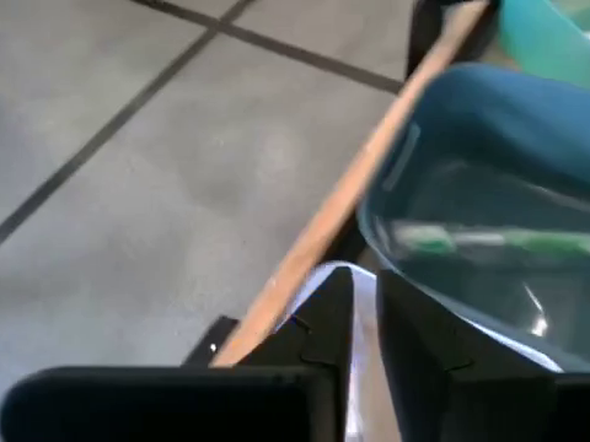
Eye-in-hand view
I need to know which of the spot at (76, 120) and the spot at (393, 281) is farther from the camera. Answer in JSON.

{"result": "spot at (76, 120)"}

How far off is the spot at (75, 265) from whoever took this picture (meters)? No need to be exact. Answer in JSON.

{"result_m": 1.3}

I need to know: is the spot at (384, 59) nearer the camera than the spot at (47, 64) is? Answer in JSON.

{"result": true}

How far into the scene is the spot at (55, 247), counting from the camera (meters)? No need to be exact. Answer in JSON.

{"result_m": 1.4}

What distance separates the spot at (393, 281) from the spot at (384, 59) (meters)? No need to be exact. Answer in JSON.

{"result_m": 1.7}

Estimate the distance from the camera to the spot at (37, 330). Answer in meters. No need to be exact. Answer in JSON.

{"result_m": 1.2}

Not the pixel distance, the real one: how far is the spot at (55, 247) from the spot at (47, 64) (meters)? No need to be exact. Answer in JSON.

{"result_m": 1.0}

